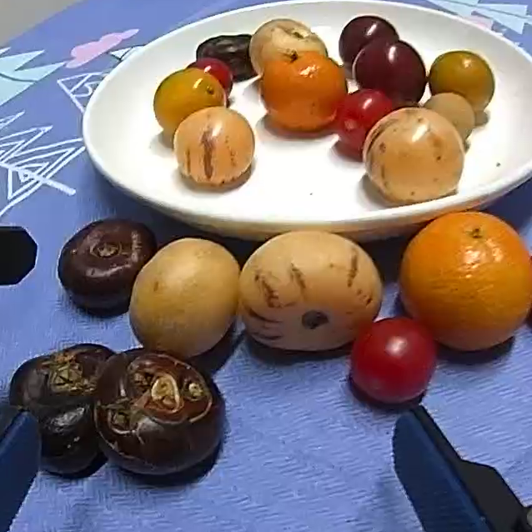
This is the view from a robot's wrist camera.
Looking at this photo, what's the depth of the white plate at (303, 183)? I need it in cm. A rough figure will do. 23
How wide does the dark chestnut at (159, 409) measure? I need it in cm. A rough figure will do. 4
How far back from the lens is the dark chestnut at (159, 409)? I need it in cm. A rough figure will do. 14
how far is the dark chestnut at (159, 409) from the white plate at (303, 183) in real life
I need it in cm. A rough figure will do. 13
